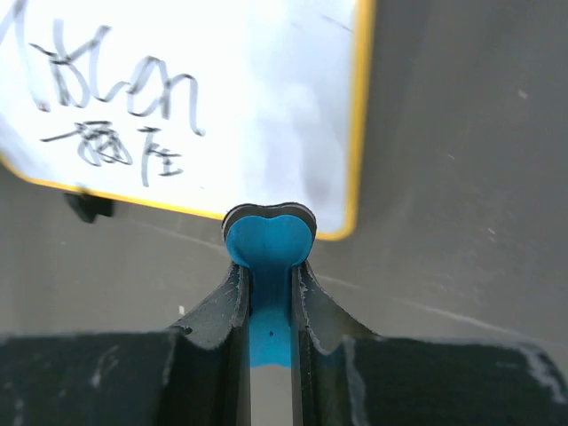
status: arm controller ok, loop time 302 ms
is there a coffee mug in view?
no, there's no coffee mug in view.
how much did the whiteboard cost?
i can't tell its price from a photo.
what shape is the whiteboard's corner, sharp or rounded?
slightly rounded
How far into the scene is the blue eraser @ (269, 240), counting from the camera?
0.129 m.
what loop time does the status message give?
302 ms
